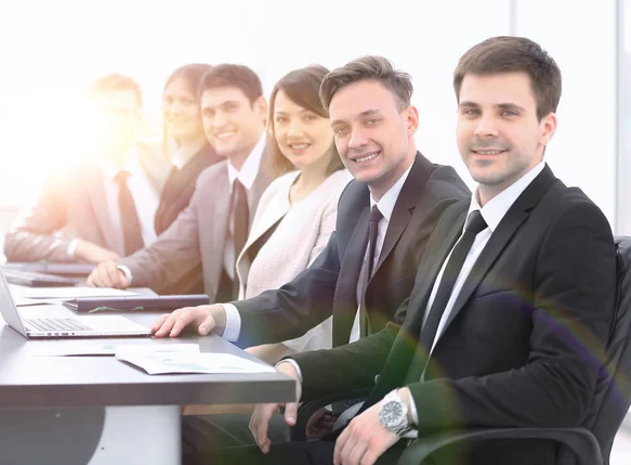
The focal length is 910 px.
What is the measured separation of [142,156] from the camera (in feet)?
18.8

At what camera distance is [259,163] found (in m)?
4.73

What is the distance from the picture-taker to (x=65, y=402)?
145 centimetres

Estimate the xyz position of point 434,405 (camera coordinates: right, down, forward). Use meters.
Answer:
(0.22, 0.32, 1.69)

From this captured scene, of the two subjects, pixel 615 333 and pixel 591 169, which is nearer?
pixel 615 333

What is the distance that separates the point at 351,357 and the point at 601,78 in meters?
3.34

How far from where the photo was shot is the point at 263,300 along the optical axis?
251cm

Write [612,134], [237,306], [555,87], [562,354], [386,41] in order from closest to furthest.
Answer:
[562,354] → [555,87] → [237,306] → [612,134] → [386,41]

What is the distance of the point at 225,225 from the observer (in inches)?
190

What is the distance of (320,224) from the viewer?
134 inches

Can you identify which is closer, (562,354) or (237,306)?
(562,354)

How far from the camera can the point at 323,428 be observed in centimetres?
222

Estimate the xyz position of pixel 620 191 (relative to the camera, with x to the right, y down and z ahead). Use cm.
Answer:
(162, -22, 485)

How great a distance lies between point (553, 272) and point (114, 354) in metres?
0.86

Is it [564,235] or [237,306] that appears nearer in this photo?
[564,235]

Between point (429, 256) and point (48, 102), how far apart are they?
459 centimetres

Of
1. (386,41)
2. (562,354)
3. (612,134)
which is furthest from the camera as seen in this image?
(386,41)

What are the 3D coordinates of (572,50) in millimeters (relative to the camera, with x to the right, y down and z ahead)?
(1456, -1032, 5174)

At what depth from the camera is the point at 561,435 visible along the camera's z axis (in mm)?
1654

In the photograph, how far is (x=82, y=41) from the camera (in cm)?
612

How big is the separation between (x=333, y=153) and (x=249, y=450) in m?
1.76

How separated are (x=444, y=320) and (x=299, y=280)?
30.4 inches

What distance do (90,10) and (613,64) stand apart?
134 inches
